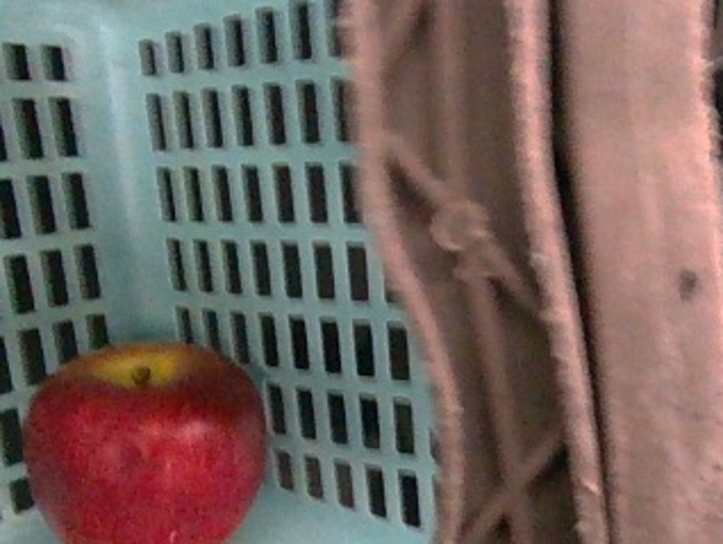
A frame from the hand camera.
The spot at pixel (235, 26) appears at a camera distance of 0.326 m.
The camera is separated from the spot at pixel (233, 442) by 0.322 m.
Measured from the camera, the spot at pixel (549, 424) is 0.071 m away.
Checking the spot at pixel (399, 151) against the spot at pixel (1, 274), the farther from the camera turns out to be the spot at pixel (1, 274).
The direct distance between the spot at pixel (285, 146) and the spot at pixel (549, 424) works out to 0.261 m.
In camera coordinates, the spot at pixel (214, 281) has a depth of 0.356 m.
From where the picture was taken, the spot at pixel (285, 146) is about 0.323 m away.
